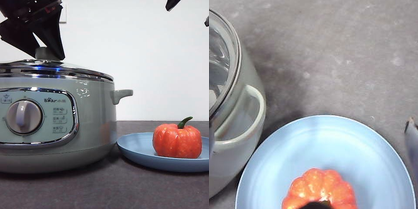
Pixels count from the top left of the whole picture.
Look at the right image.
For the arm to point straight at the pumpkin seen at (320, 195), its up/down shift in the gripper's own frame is 14.5 cm down.
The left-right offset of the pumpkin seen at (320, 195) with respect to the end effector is 1.1 cm to the right.
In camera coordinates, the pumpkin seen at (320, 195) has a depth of 28.6 cm.
